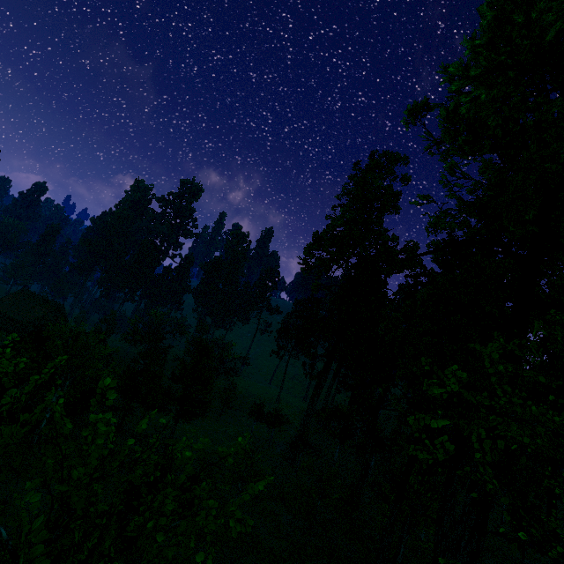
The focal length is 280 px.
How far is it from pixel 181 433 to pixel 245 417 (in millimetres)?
18525

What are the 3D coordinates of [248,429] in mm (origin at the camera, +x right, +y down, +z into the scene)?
(-5211, 23277, 44469)

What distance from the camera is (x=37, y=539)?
7.41 feet

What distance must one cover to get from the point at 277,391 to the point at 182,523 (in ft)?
227

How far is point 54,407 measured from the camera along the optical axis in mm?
3730

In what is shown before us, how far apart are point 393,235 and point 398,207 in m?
14.4

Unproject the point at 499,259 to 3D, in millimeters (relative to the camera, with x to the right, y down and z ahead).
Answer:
(14660, -1517, 19031)

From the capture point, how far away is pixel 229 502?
4.84m

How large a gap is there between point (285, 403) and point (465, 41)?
205 ft

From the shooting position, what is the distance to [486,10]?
7.00 m

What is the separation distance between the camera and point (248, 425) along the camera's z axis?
47.9 meters

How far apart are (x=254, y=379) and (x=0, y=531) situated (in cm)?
7444

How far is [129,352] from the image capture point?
229 feet

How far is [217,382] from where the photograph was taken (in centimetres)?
6253

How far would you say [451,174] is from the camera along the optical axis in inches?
455

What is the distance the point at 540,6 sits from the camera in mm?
6383

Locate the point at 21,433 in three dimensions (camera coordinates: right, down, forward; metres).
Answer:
(-3.06, 1.77, 3.31)
